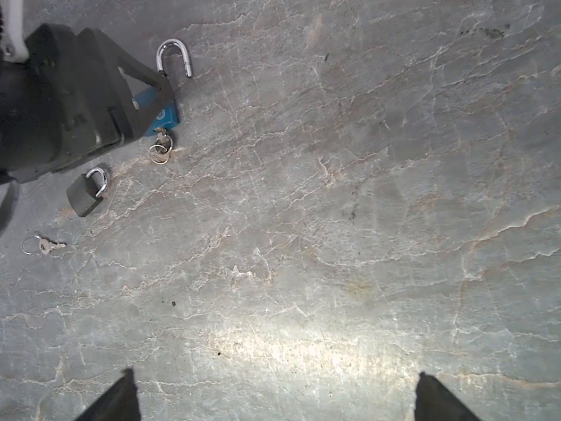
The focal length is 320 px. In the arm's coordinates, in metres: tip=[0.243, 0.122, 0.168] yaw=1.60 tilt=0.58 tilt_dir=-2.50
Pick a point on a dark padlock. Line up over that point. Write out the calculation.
Dark padlock: at (83, 192)
Spot straight below the gripper: (346, 282)
Offset right in the picture ≈ -0.258 m
Offset up in the picture ≈ 0.071 m
Picture right, in the arm's axes = (cos(yaw), sin(yaw)) = (cos(1.60), sin(1.60)) = (-0.029, 1.000)
Picture up, in the arm's axes = (-sin(yaw), cos(yaw)) = (-1.000, -0.029)
Move = offset right · picture right + offset up · picture up = -0.258 · (-0.029, 1.000) + 0.071 · (-1.000, -0.029) = (-0.064, -0.260) m
Target = tip + move = (0.243, 0.122) + (-0.064, -0.260) = (0.179, -0.138) m
Length of the move = √((-0.064)² + (-0.260)²) = 0.268 m
Lined up to begin with (within 0.02 m)? 0.268 ≥ 0.02, so no
